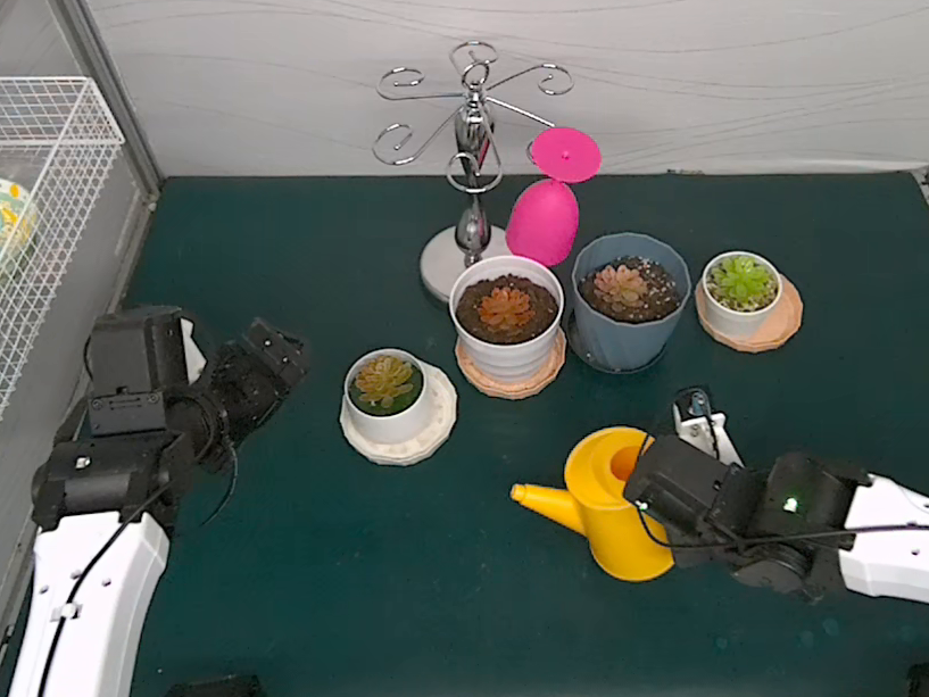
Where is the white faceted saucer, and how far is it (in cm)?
(441, 420), 98.1 cm
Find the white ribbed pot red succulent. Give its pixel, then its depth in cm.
(507, 308), 95.8 cm
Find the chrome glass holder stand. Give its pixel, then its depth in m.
(471, 117), 0.910 m
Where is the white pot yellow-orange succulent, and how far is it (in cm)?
(388, 391), 92.0 cm
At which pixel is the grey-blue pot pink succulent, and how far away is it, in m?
(627, 290), 0.980 m
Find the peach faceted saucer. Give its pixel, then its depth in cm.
(787, 316), 108.0 cm
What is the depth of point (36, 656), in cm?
44.1
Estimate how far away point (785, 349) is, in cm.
104.9
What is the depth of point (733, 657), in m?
0.814
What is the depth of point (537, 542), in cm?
88.7
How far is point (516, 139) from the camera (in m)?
0.898
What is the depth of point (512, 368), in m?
0.964
